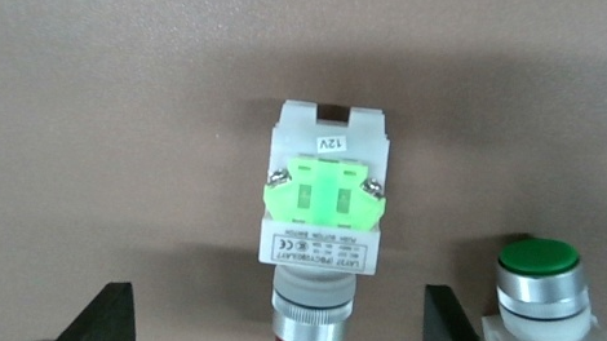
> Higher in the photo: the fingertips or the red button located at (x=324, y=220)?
the red button located at (x=324, y=220)
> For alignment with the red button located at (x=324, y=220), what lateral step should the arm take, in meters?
0.015 meters to the right
